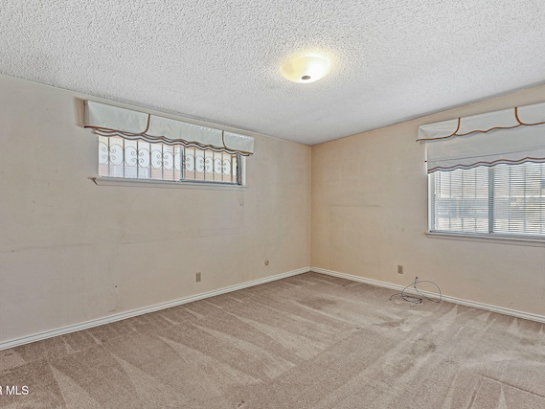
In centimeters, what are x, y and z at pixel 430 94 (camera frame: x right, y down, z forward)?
(163, -114, 292)

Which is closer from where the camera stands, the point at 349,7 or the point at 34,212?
the point at 349,7

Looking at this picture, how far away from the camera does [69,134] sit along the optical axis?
2669 millimetres

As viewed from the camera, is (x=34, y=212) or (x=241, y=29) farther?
(x=34, y=212)

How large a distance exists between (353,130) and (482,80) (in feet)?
5.75

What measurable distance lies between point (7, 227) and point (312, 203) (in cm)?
410

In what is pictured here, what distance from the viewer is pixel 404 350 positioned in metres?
2.31

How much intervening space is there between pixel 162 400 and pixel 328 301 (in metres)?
2.24

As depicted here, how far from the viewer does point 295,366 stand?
6.81 feet

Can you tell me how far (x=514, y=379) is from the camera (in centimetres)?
192

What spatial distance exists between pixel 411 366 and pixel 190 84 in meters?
2.98

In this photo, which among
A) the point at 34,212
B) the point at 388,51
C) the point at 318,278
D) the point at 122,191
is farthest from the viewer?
the point at 318,278

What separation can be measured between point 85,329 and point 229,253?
181 cm

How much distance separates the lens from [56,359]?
2154 mm

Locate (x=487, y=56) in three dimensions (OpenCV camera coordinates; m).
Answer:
(1.66, -1.15, 2.19)

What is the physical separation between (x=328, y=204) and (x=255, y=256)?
5.15ft

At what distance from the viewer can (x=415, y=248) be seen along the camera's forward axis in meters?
3.77

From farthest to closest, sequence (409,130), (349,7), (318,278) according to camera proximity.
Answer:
(318,278) → (409,130) → (349,7)

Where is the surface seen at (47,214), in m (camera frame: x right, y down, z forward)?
(-2.06, 0.09, 2.53)

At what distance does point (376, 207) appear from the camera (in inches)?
164

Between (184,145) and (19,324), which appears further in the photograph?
(184,145)

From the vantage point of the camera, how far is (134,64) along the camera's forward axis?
2.24m

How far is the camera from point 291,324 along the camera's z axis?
2.81 m
